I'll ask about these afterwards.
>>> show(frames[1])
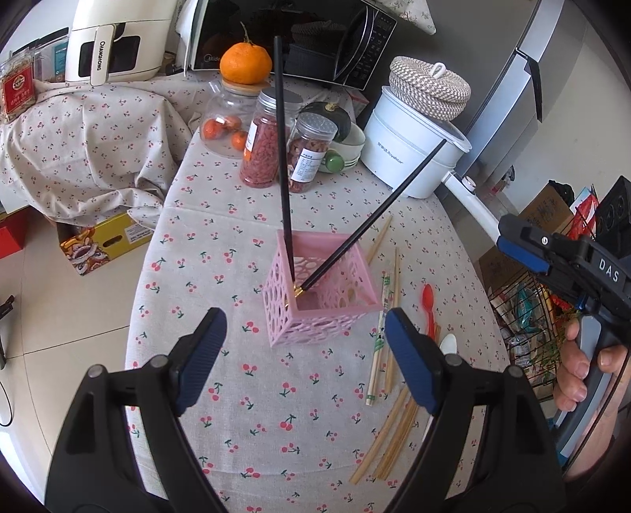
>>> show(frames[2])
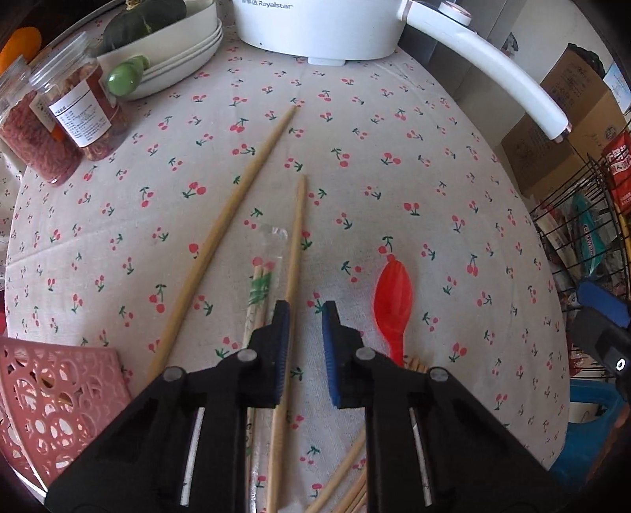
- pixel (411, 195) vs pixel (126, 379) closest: pixel (126, 379)
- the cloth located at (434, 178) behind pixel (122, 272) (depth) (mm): 45
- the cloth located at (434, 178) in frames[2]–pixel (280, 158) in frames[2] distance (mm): 125
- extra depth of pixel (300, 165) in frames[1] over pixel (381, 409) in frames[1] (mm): 120
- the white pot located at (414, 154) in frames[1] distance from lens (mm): 403
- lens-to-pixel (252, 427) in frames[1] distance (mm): 174
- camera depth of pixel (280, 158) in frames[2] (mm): 166
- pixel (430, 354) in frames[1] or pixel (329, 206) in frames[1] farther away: pixel (329, 206) in frames[1]
